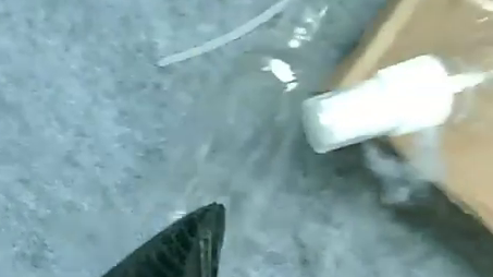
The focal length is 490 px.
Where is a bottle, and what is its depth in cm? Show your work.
Location: (489, 91)
Opposite edges: (450, 52), (456, 125)
Apparent size = √((456 - 450)² + (125 - 52)²) = 73 px
True size ≈ 3.0 cm
Distance = focal length · true size / apparent size = 490 · 3.0 / 73 = 20.1 cm
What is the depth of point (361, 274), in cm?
21.2
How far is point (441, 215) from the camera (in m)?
0.208
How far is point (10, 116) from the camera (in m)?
0.206
